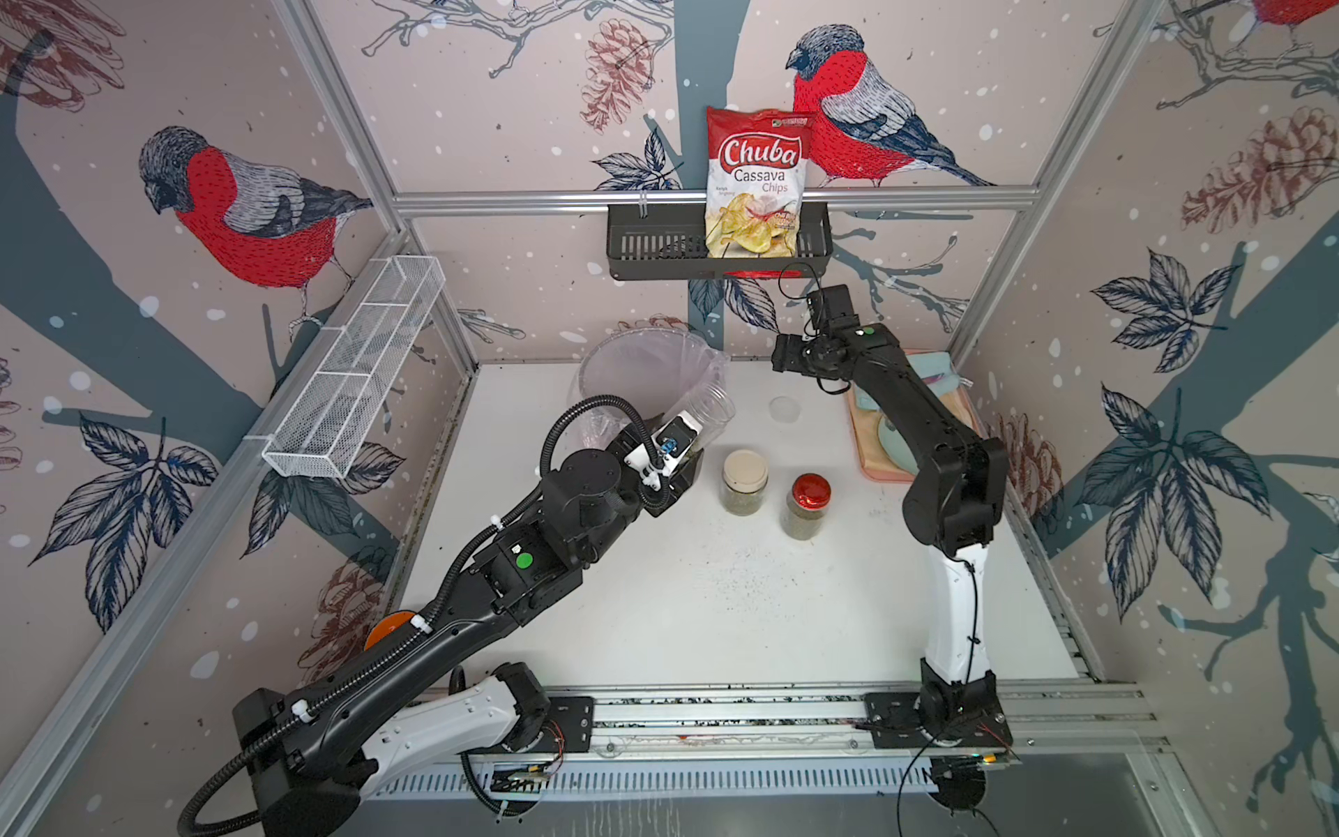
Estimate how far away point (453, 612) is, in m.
0.45
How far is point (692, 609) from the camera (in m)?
0.86
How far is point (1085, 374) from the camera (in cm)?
88.6
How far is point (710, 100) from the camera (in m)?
0.87
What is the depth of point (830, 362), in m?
0.74
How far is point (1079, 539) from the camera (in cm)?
90.1
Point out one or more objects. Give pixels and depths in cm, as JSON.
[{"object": "clear plastic jar lid", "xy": [783, 409], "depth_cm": 115.4}, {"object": "jar with beige lid", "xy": [745, 474], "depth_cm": 90.1}, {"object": "jar with red lid", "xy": [806, 506], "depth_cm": 84.9}, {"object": "aluminium base rail", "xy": [629, 719], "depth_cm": 76.3}, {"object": "Chuba cassava chips bag", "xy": [757, 157], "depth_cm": 85.8}]
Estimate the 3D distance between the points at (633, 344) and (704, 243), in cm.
22.8
